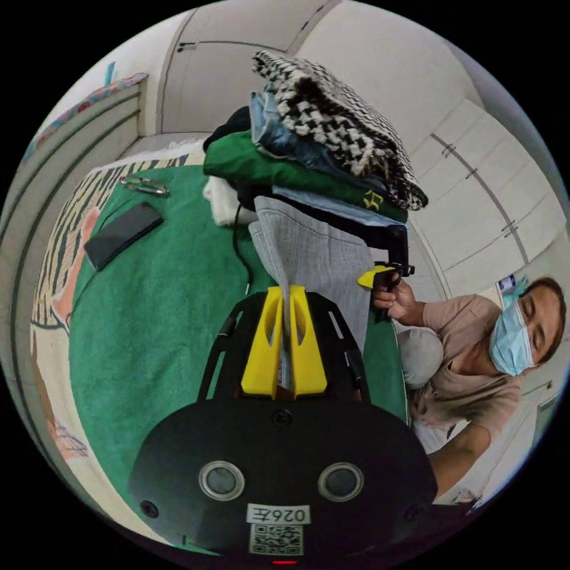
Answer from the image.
Question: In this picture, how far from the camera is the green blanket near (160, 297)?
Answer: Roughly 23.8 centimetres.

Question: Based on this photo, what's the distance between the spot at pixel (169, 262) and the green blanket near (160, 297)?
Answer: Roughly 6.8 centimetres.

Question: Straight-line distance, the spot at pixel (352, 215) to the spot at pixel (156, 243)?
Answer: Roughly 41.0 centimetres.

